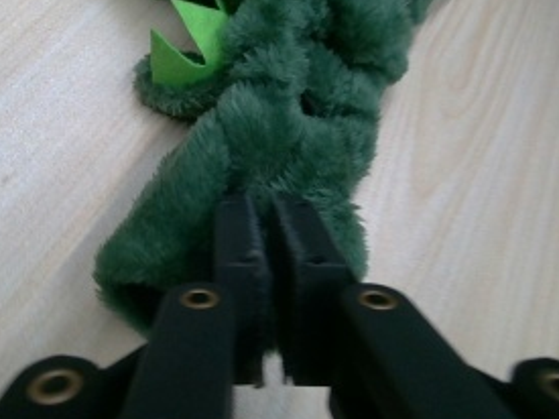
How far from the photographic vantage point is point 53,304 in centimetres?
9.7

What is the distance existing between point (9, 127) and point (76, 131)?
0.016m

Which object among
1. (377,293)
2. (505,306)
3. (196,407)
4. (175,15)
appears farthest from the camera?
(505,306)

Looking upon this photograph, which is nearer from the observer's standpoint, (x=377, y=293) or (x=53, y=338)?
(x=377, y=293)

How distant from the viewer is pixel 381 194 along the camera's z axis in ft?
0.478

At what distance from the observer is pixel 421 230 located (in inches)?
5.83

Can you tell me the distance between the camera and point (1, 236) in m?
0.096

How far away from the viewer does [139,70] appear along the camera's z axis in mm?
122

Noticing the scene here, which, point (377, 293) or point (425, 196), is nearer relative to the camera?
point (377, 293)

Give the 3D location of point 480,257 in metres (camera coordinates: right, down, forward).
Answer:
(0.065, 0.016, 0.154)

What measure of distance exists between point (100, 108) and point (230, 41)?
0.043 metres

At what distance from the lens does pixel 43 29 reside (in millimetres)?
115

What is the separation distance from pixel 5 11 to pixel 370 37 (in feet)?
0.329

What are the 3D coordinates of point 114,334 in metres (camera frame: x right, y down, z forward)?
(-0.035, 0.027, 0.091)

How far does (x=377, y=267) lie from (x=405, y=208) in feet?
0.078

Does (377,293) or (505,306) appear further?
(505,306)

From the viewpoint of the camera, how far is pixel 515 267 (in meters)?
0.159

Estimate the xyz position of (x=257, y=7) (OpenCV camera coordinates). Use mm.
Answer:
(-5, -46, 100)

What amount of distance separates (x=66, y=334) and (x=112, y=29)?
8.7cm

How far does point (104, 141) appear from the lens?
11.3 centimetres

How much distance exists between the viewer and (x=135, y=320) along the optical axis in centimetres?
8.6

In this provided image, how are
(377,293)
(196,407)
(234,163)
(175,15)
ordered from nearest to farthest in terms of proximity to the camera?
(196,407)
(377,293)
(234,163)
(175,15)
